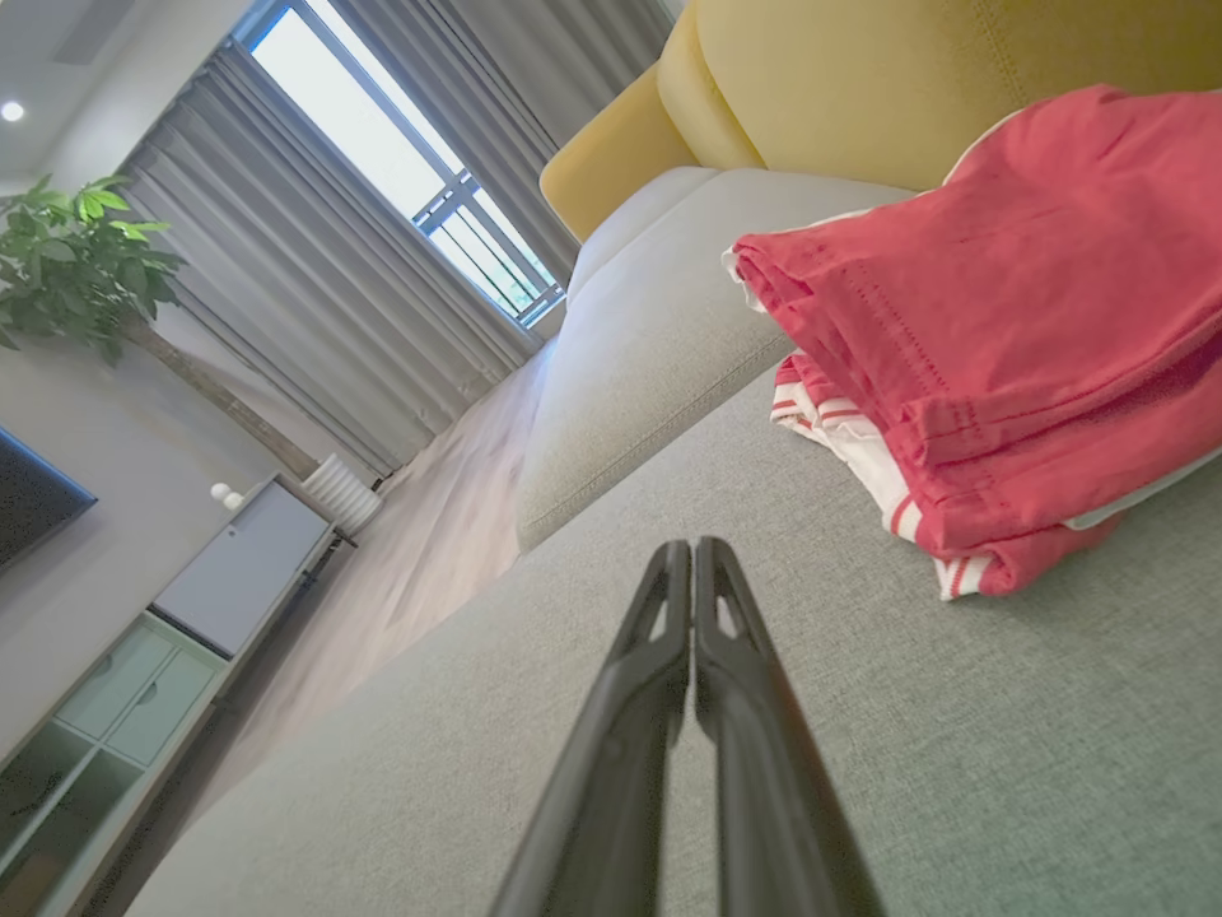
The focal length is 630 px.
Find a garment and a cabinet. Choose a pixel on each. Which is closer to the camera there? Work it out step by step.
Garment: pixel (1092, 320), depth: about 17.7 cm
Cabinet: pixel (238, 561), depth: about 241.8 cm
Compare the depths: 17.7 < 241.8
Answer: garment
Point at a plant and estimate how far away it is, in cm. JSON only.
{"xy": [74, 261], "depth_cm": 246.5}
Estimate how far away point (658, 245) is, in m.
1.15
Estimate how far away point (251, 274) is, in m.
3.36
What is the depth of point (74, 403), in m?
2.55
